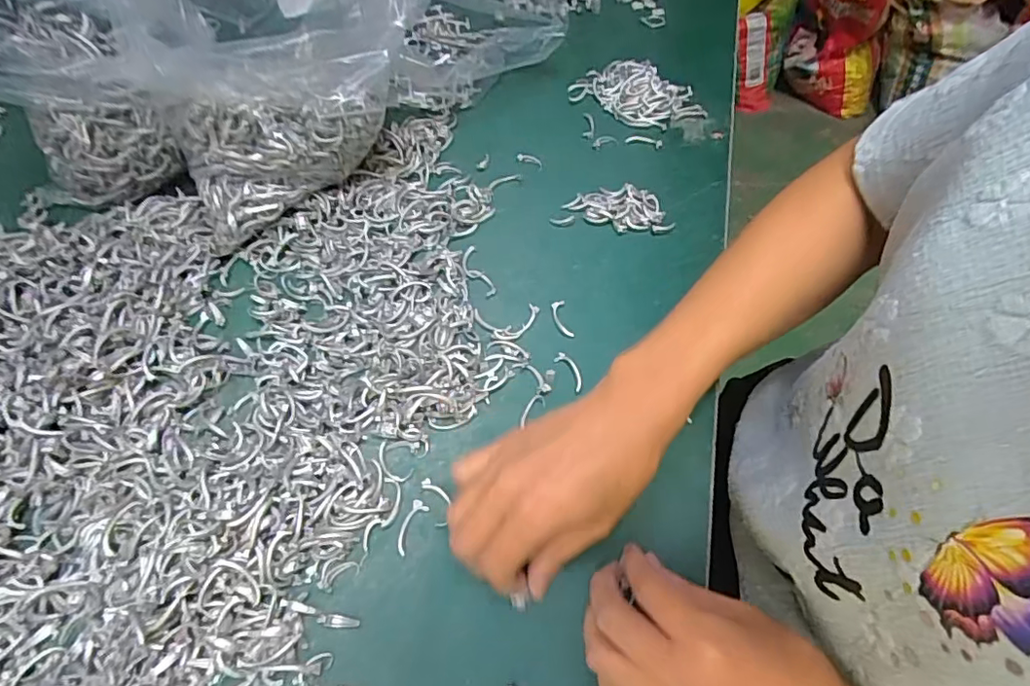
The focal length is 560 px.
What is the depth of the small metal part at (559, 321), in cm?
38.9
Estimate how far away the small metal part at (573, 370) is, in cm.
36.7
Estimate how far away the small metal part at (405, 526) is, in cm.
31.6
